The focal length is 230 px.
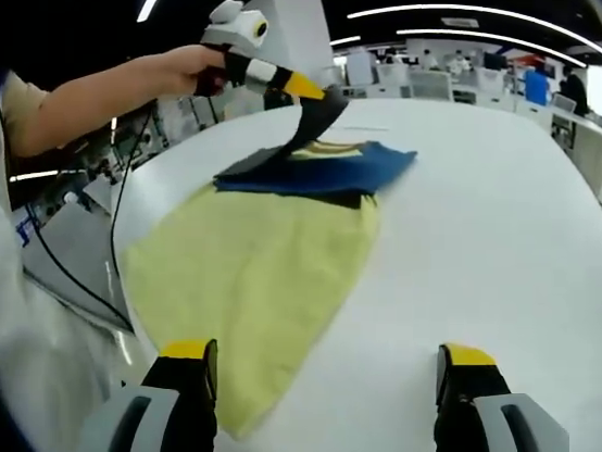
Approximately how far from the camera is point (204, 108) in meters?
4.68

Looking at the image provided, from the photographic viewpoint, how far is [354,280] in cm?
15.8

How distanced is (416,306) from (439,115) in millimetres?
640

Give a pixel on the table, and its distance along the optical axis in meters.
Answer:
(504, 240), 0.141 meters

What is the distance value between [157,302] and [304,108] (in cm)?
26.6

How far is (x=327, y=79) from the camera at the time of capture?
2295 millimetres

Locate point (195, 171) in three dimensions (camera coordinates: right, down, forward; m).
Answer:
(-0.286, -0.148, 0.563)

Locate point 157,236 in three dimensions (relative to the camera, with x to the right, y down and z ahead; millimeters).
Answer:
(-224, 14, 308)

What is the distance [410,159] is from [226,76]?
0.27 m

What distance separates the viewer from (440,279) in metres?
0.14

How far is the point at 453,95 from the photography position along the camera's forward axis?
5.012ft

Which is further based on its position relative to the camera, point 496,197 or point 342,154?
point 342,154

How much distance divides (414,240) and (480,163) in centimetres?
21.6

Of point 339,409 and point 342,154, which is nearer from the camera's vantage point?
point 339,409

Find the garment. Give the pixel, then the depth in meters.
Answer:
(249,274), 0.190 meters

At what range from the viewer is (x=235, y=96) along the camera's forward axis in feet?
11.29

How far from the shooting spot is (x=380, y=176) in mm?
253

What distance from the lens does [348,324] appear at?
0.430 feet

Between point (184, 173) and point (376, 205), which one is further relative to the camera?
point (184, 173)
